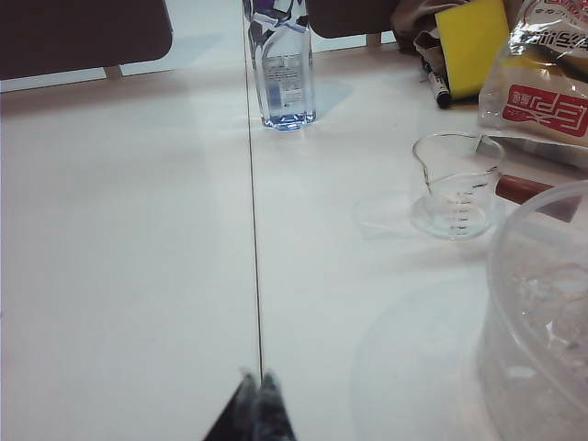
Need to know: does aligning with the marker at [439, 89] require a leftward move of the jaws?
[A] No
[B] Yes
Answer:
A
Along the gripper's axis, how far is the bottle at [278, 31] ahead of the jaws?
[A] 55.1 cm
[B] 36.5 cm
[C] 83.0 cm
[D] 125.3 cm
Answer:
B
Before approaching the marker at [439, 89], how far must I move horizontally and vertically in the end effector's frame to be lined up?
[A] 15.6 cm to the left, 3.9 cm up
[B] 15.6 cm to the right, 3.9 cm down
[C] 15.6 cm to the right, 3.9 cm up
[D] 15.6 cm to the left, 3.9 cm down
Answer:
B
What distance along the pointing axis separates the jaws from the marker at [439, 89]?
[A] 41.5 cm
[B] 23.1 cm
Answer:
A
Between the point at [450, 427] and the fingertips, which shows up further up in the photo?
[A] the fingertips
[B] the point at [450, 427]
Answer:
A
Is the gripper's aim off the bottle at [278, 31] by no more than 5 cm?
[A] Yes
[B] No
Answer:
A
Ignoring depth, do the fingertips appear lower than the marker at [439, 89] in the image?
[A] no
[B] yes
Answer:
B
